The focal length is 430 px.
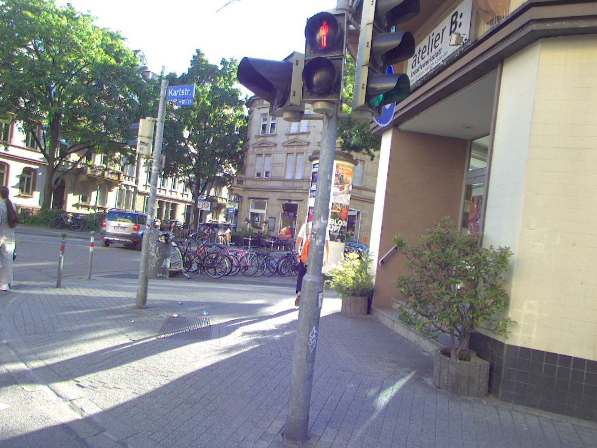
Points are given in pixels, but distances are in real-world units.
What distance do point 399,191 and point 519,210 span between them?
11.2 feet

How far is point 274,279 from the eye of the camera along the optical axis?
45.9 ft

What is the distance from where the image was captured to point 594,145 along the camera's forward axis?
3.91m

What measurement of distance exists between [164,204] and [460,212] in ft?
164

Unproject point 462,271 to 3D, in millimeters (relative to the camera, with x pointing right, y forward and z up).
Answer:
(1536, 4123, -437)

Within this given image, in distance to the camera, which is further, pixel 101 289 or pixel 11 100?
pixel 11 100

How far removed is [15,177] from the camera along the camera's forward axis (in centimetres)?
3426

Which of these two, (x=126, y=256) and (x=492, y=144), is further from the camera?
(x=126, y=256)

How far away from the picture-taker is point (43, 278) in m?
8.93

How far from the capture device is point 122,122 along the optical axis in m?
25.2

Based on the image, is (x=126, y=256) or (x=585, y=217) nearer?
(x=585, y=217)

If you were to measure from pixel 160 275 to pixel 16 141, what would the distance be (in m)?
35.5

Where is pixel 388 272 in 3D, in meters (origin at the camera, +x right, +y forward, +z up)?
(1.53, 7.43, -0.81)

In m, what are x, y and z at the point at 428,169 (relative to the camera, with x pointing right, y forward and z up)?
(2.22, 7.55, 0.90)

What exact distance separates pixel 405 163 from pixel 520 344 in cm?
404

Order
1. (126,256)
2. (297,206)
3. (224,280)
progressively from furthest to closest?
(297,206)
(126,256)
(224,280)

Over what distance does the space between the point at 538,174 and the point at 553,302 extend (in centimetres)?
111

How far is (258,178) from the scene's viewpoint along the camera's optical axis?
121ft

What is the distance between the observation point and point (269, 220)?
3580cm

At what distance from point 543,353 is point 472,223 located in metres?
3.64

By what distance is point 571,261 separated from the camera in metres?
3.91

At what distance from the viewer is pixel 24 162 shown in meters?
34.9

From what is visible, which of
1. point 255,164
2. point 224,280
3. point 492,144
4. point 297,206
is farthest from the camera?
point 255,164
